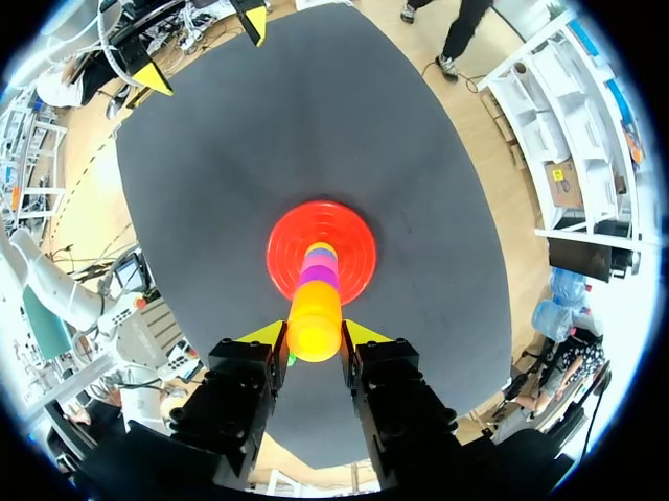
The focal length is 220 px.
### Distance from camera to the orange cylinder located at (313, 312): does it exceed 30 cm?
No

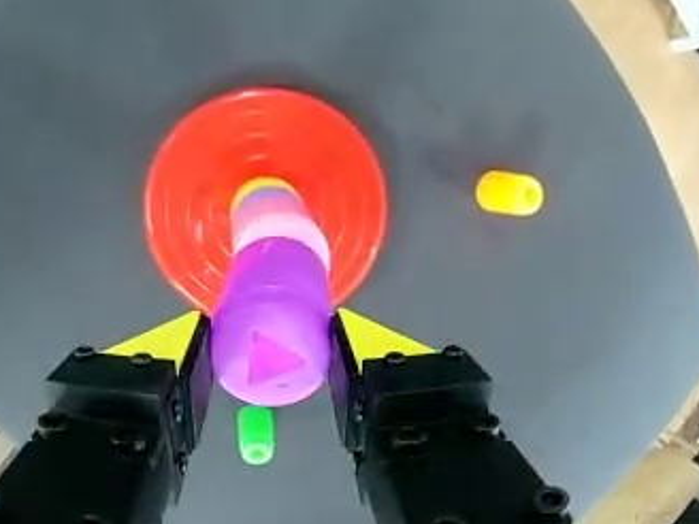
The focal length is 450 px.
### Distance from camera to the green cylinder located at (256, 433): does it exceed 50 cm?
No

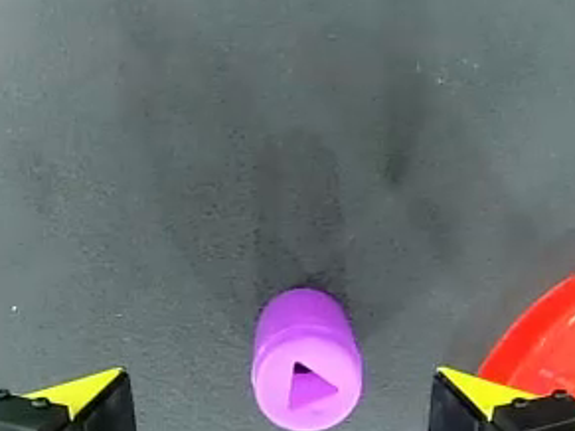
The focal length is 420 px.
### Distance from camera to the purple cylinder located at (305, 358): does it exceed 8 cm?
Yes

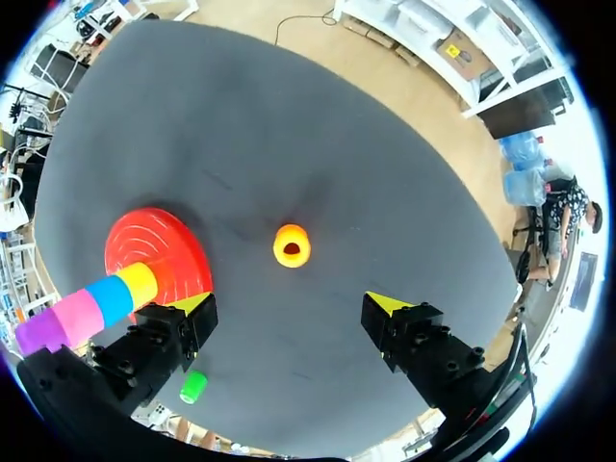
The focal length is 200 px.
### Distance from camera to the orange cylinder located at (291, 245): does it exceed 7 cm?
Yes

